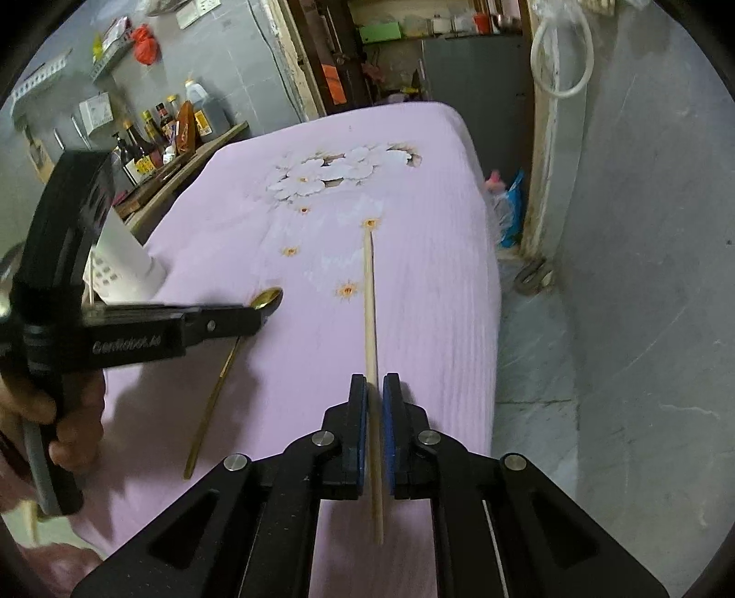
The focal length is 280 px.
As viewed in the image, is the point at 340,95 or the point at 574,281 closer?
the point at 574,281

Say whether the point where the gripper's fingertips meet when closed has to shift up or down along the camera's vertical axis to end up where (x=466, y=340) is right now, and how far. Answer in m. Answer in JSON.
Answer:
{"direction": "up", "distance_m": 0.021}

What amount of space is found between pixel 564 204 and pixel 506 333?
1.664 ft

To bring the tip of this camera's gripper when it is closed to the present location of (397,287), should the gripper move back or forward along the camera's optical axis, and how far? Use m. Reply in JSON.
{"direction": "forward", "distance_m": 0.039}

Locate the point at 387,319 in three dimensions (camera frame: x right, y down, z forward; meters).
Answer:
(0.010, 0.005, 0.157)

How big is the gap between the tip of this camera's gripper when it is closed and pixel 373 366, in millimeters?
14

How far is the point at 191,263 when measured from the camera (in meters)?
0.255

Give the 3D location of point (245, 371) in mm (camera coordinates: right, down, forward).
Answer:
(-75, 37, 157)

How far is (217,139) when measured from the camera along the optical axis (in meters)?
0.673

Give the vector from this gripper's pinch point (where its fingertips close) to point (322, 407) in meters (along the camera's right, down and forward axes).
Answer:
(-0.025, 0.012, 0.005)

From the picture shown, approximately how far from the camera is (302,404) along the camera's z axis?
5.44 inches

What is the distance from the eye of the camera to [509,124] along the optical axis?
0.883 meters

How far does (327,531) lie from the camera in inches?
3.78

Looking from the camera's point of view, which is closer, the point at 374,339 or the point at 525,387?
the point at 374,339

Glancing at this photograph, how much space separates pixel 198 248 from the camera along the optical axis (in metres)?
0.271

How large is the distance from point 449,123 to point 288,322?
1.108 feet

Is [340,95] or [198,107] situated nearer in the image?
[198,107]

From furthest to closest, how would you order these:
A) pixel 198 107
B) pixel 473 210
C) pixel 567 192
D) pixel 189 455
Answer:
pixel 567 192
pixel 198 107
pixel 473 210
pixel 189 455

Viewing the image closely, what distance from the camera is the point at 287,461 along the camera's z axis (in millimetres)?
67

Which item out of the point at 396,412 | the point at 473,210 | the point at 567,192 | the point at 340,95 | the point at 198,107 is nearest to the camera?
the point at 396,412

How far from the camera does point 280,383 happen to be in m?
0.148

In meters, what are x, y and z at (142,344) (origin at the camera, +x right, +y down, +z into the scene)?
(-0.092, 0.014, 0.086)

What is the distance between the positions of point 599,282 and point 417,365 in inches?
30.48

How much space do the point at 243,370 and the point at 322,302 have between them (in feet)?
0.213

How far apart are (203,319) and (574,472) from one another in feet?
3.188

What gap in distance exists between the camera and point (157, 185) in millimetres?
505

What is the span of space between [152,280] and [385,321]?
275mm
